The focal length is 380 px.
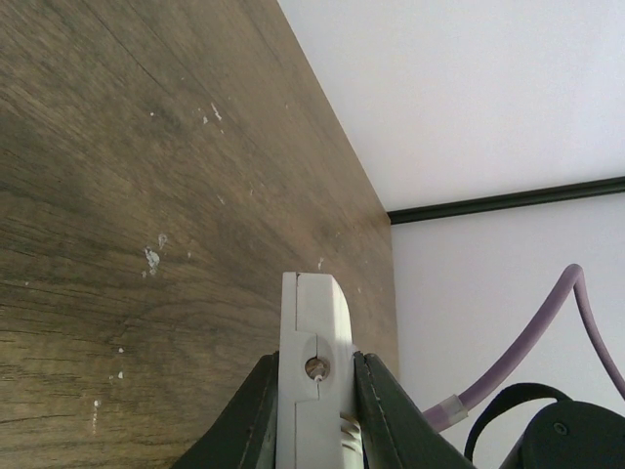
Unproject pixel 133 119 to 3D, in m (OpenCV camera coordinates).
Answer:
(-0.105, -0.068, 0.218)

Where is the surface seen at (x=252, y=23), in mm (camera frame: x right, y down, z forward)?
(-65, -218, 388)

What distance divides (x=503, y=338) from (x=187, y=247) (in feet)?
2.675

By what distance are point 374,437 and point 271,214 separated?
314mm

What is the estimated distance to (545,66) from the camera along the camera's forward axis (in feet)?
1.948

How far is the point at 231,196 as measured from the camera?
30.7cm

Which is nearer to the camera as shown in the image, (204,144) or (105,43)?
(105,43)

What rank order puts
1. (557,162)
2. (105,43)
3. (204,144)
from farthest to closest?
(557,162) → (204,144) → (105,43)

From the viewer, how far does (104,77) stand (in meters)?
0.203

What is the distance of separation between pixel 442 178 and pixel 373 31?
1.431ft

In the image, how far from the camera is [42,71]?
0.171 metres

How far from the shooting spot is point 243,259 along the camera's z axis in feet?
1.019

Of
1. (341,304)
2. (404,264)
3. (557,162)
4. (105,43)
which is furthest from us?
(404,264)

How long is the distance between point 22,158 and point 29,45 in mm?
53

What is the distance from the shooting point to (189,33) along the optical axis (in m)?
0.283

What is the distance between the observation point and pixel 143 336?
0.204m

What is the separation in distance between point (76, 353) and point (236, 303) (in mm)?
133

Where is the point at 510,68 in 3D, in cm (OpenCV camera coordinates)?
(30.6, -26.7, 59.8)

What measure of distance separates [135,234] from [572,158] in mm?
908

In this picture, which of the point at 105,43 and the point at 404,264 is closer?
the point at 105,43

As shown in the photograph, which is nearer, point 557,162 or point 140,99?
point 140,99

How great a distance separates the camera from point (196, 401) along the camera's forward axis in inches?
9.28

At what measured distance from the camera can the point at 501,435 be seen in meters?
0.783
